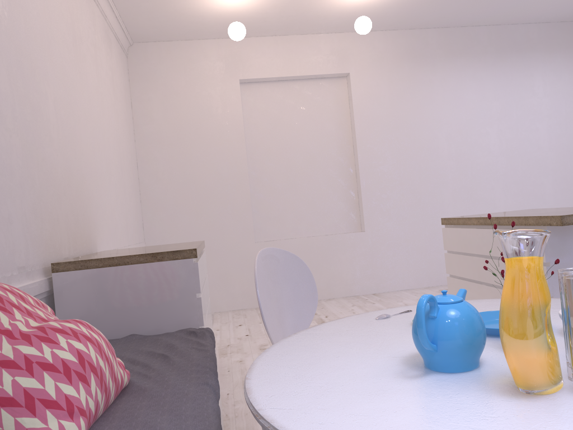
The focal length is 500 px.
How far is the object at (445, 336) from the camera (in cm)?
97.2
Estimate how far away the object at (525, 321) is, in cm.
81.7
